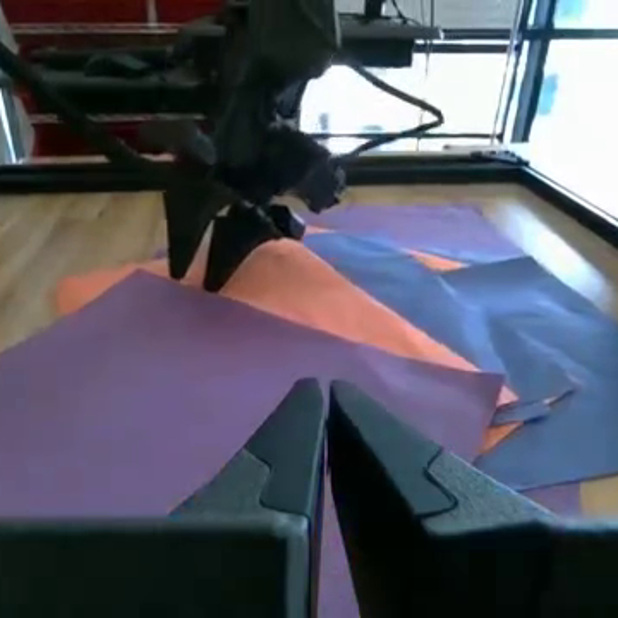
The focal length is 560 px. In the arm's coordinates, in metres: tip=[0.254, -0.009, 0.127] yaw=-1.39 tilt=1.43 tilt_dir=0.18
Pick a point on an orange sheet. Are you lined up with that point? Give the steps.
Orange sheet: pixel (316, 299)
Spot straight below the gripper: below the image
Error right in the image: about 0.023 m
Error up in the image: about 0.320 m
Image right, in the arm's axes = (cos(yaw), sin(yaw)) = (cos(-1.39), sin(-1.39)) = (0.180, -0.984)
Image up, in the arm's axes = (-sin(yaw), cos(yaw)) = (0.984, 0.180)
Move = error right * image right + error up * image up = 0.023 * (0.180, -0.984) + 0.320 * (0.984, 0.180) = (0.319, 0.035) m
Goal = tip + move = (0.254, -0.009) + (0.319, 0.035) = (0.573, 0.026) m
Length of the move = sqrt(0.319^2 + 0.035^2) = 0.321 m
Lined up (within 0.02 m)? 0.321 >= 0.02, so no
